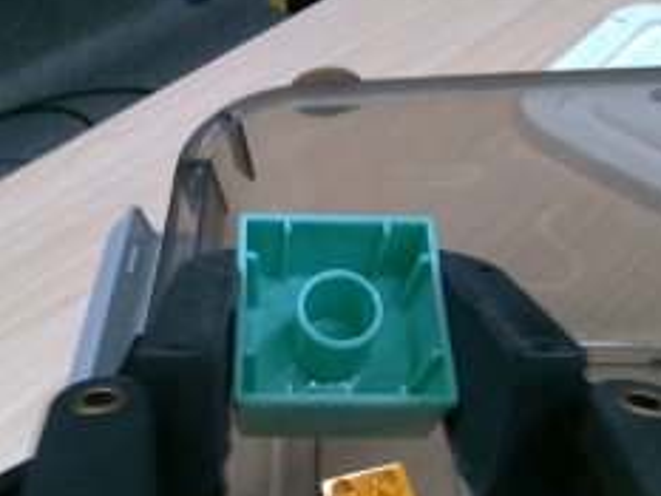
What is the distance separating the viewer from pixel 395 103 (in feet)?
0.65

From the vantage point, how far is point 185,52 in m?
1.56

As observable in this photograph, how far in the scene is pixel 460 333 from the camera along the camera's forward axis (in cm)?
8.9

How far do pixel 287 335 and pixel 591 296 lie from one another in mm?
226

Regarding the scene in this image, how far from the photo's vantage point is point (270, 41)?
453 millimetres

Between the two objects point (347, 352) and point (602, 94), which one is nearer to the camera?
point (347, 352)

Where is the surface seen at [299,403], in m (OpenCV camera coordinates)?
(-0.005, 0.022, 0.085)

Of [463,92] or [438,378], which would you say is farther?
[463,92]

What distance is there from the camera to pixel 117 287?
172mm

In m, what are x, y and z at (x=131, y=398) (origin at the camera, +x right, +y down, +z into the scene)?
(-0.022, 0.017, 0.067)

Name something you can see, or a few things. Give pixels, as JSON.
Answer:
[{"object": "green square plastic block", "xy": [339, 324]}]

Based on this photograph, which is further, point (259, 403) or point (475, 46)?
point (475, 46)

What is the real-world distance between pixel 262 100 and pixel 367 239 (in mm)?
101

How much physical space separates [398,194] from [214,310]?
148mm

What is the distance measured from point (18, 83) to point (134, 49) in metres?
0.30

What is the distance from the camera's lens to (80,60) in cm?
156.0

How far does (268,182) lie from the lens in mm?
208

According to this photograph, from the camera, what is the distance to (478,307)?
8.5cm
